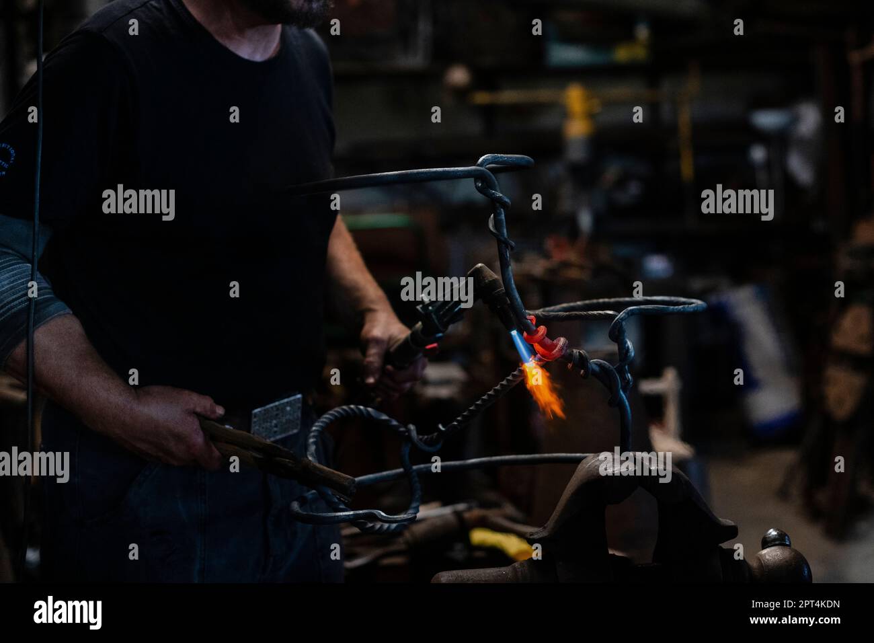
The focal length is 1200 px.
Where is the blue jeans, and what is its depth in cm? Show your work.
Pixel: (175, 517)
Endpoints: (44, 496), (340, 543)
Size in pixels = sqrt((340 - 44)**2 + (543 - 496)**2) = 300 px
Actual size ~ 42.0 cm
Depth = focal length * actual size / size in pixels = 1200 * 42.0 / 300 = 168.0 cm
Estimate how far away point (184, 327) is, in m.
1.675
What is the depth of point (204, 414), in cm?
155.3
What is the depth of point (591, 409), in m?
2.167
